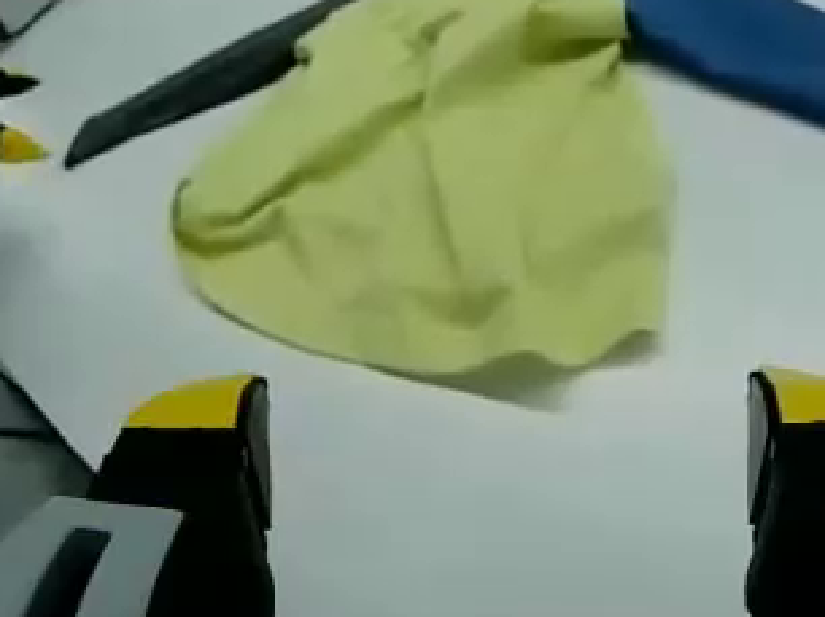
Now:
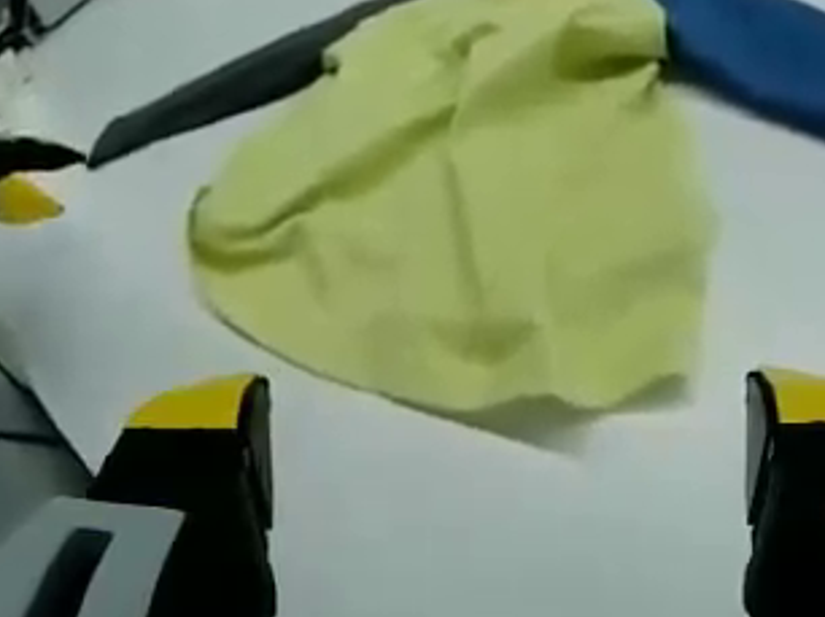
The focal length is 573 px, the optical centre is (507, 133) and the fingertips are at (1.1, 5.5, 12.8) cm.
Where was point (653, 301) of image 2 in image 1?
[623, 263]
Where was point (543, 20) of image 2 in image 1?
[507, 7]
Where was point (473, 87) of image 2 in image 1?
[442, 72]
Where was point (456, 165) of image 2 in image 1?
[430, 146]
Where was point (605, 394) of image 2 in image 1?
[582, 353]
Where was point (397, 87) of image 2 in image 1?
[368, 75]
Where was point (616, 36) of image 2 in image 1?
[578, 20]
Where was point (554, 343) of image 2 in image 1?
[529, 305]
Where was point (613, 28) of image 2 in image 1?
[575, 12]
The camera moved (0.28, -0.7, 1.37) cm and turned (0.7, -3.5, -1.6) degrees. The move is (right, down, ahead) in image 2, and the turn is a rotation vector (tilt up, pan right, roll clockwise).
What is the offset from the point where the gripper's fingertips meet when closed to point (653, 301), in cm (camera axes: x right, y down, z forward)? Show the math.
Same point in image 1: (623, 263)
Lens distortion: too large to triangulate
Depth ≈ 20.9 cm
Right of the camera ≈ 5.7 cm
Down from the camera ≈ 6.5 cm
Offset = (right, down, depth) − fingertips = (5.7, 6.5, 20.9) − (1.1, 5.5, 12.8) = (4.6, 1.0, 8.1) cm
Is that point where the fingertips would close? no
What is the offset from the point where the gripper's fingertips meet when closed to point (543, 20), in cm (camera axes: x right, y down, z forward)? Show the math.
Same point in image 1: (507, 7)
Lens distortion: small
With the camera's turn undone = (507, 7) rotated by (-0.7, 3.5, 1.6) degrees = (545, 15)
Parallax in y = 15 − 20 = -5 px, too small to triangulate
Depth ≈ 33.3 cm
Right of the camera = (x − centre x) × depth / focal length = (543 − 507) × 33.3 / 573 = 2.1 cm
Down from the camera = (y − centre y) × depth / focal length = (20 − 133) × 33.3 / 573 = -6.6 cm
Offset = (right, down, depth) − fingertips = (2.1, -6.6, 33.3) − (1.1, 5.5, 12.8) = (1.0, -12.1, 20.5) cm
Is that point where the fingertips would close? no
